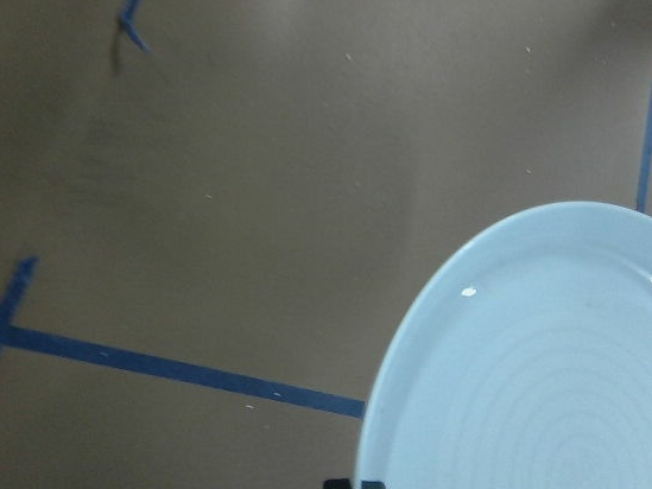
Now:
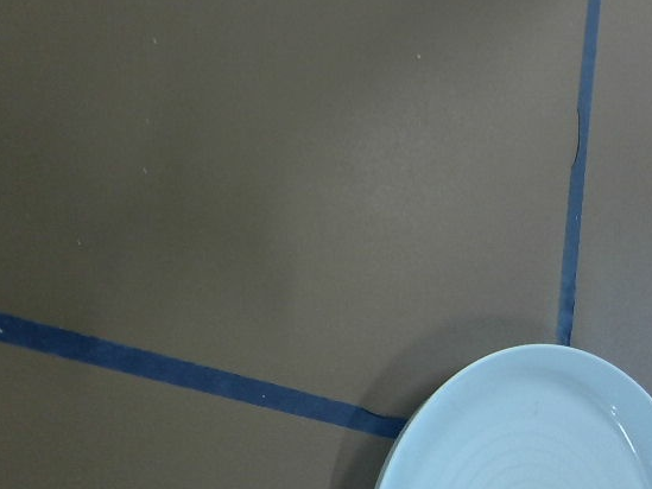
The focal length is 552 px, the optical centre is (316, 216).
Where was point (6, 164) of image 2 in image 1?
[279, 286]
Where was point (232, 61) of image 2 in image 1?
[408, 194]
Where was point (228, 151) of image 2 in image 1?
[409, 262]
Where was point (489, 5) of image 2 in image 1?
[578, 124]
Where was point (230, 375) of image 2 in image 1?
hidden
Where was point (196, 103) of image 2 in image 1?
[388, 229]
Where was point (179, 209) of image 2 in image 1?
[382, 307]
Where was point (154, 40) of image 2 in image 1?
[360, 185]
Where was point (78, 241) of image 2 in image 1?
[325, 335]
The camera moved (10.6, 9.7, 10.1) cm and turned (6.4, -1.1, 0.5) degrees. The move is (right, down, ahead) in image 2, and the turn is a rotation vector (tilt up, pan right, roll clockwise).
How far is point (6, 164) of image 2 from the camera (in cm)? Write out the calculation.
Match in image 1: (279, 286)
Lens distortion: small
Corrected for the turn = (279, 286) rotated by (-6.4, 1.1, -0.5) degrees = (290, 350)
Disparity in x = 290 - 6 = 284 px
Pixels from centre = 290 - 316 = -26 px
Depth = (focal length × move right - pixels from centre × move ahead) / disparity = (552 × 10.6 - (-26) × 10.1) / 284 = (5851.2 - (-262.6)) / 284 = 6113.8 / 284 = 21.5 cm
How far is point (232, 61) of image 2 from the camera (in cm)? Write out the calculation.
Match in image 1: (408, 194)
Lens distortion: small
Corrected for the turn = (408, 194) rotated by (-6.4, 1.1, -0.5) degrees = (419, 255)
Disparity in y = 255 - 61 = 194 px
Pixels from centre = 255 - 216 = 39 px
Depth = (focal length × move down - pixels from centre × move ahead) / disparity = (552 × 9.7 - 39 × 10.1) / 194 = (5354.4 - 393.9) / 194 = 4960.5 / 194 = 25.6 cm
